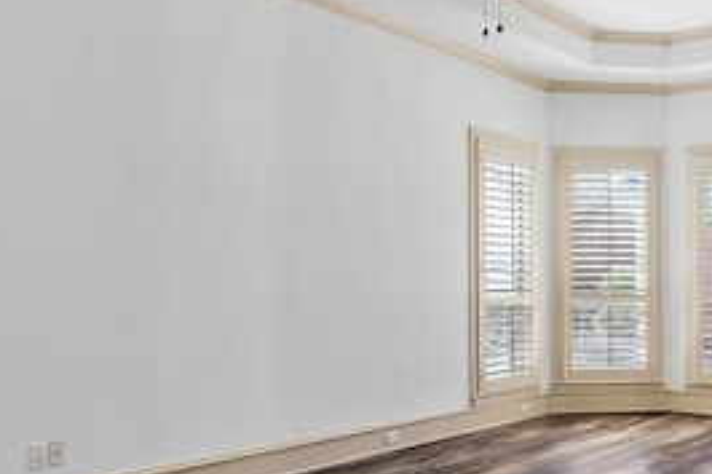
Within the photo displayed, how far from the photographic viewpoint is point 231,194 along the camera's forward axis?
515 cm

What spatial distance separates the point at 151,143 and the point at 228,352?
120 centimetres

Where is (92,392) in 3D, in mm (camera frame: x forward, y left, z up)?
(4437, 1238, -746)

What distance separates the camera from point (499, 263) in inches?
279

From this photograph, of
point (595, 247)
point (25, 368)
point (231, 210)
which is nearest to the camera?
point (25, 368)

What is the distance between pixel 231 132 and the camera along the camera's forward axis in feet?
17.0

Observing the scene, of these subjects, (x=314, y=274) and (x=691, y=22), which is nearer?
(x=314, y=274)

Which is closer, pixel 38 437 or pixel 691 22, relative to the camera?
pixel 38 437

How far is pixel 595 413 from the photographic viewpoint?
24.6ft

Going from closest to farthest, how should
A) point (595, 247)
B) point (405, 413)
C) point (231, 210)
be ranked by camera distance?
point (231, 210) → point (405, 413) → point (595, 247)

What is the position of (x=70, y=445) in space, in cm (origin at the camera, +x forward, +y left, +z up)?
(435, 131, -98)

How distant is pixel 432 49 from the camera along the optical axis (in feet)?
21.6

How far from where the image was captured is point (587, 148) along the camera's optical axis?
7.73 meters

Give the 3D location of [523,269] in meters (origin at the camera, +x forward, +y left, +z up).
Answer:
(7.35, -1.39, -0.27)

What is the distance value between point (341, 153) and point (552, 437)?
2.59 metres

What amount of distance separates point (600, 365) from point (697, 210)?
158cm

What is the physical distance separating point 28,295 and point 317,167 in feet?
6.60

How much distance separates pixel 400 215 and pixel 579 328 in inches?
93.1

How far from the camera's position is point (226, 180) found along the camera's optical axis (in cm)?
513

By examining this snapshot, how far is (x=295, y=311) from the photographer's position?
216 inches

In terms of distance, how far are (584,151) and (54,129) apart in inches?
188

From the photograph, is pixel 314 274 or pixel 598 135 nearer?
pixel 314 274

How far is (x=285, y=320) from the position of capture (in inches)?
213
